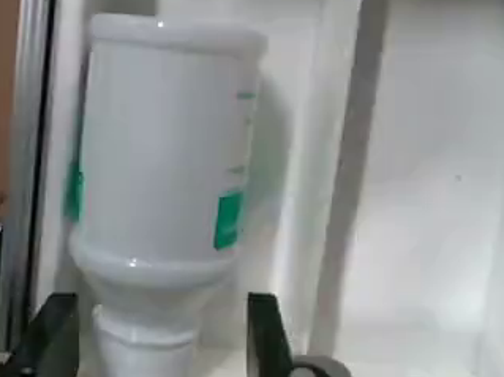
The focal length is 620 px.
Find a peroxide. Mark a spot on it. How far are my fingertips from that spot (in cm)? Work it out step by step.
Where the fingertips would meet: pixel (163, 322), depth ≈ 15.6 cm
Peroxide: pixel (160, 172), depth ≈ 14.3 cm
Ahead = object depth - fingertip depth = 14.3 - 15.6 = -1.3 cm
Right of the fingertips ≈ 0.0 cm
Down from the fingertips ≈ -3.9 cm
Distance = √(ahead² + right² + down²) = √((-1.3)² + 0.0² + (-3.9)²) = 4.1 cm
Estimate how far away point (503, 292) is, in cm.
18.7
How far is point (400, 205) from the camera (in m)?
0.19
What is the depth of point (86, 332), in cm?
16.9
